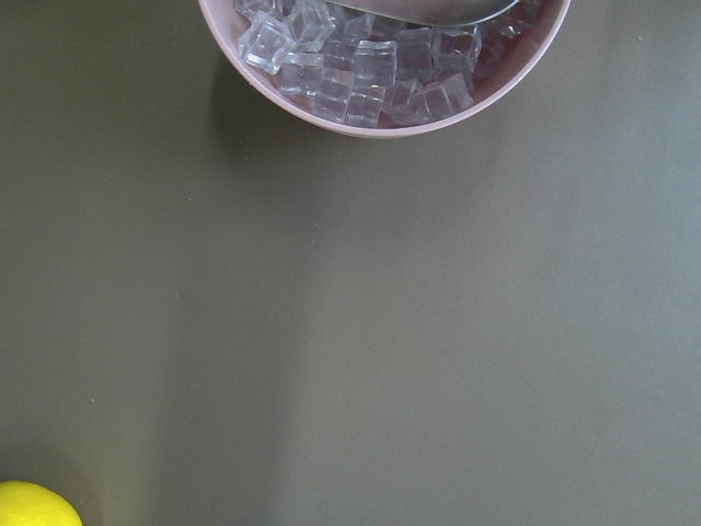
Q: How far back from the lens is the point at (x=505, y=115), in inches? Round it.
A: 14 in
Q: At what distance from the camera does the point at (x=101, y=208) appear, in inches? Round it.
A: 14 in
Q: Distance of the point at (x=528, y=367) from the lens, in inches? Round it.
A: 14 in
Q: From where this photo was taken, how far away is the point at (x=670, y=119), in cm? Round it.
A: 35 cm
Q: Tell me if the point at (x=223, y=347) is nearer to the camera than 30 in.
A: yep
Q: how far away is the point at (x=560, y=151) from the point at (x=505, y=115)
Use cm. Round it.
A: 5 cm
